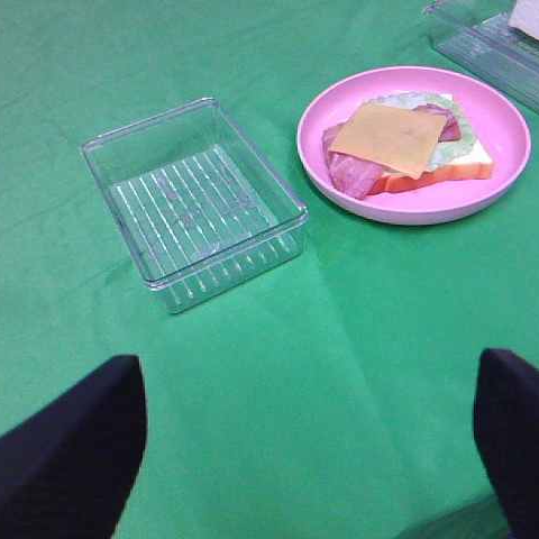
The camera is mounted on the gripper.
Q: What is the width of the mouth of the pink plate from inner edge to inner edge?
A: 19.4 centimeters.
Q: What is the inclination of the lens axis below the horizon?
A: 51 deg.
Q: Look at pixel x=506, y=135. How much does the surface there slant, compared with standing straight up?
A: 43 deg.
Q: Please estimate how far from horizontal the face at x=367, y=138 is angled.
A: 2 deg.
